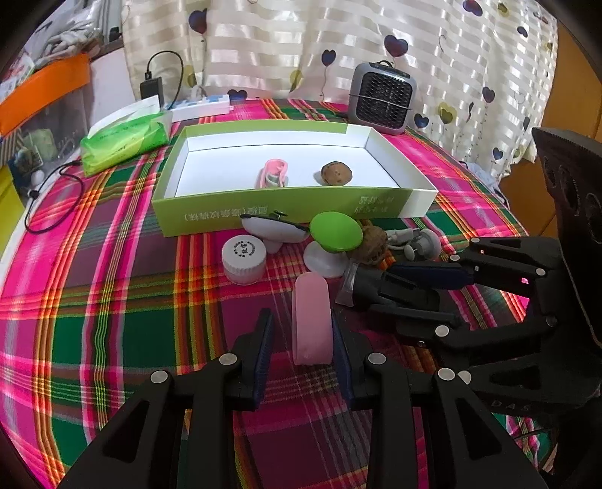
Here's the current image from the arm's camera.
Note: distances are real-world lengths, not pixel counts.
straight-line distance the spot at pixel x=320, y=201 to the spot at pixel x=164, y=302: 12.7 centimetres
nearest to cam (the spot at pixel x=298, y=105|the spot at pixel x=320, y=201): the spot at pixel x=320, y=201
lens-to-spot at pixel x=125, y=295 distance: 12.1 centimetres
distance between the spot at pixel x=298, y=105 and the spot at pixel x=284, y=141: 25.6 centimetres
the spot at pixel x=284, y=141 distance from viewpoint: 26.2 centimetres
